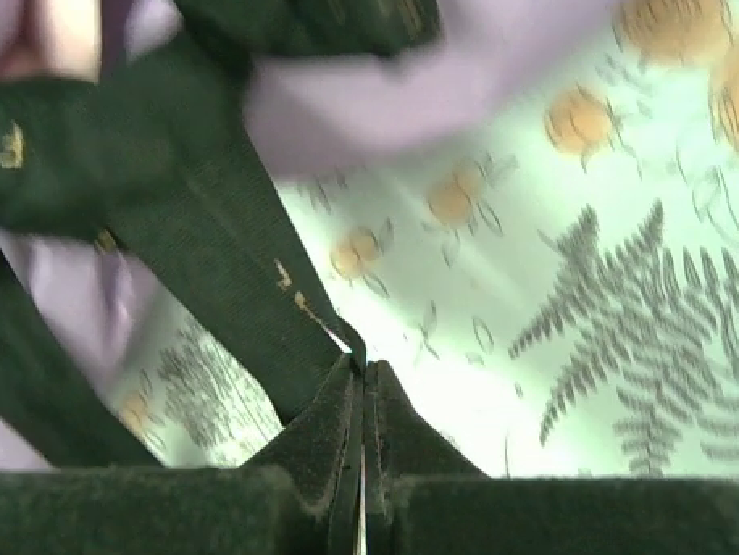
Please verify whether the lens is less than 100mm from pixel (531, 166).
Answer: Nope.
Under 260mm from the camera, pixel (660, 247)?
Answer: Yep.
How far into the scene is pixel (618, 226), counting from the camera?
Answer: 185mm.
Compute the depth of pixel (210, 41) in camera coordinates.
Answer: 165mm.
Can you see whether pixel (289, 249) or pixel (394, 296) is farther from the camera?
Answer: Pixel (394, 296).
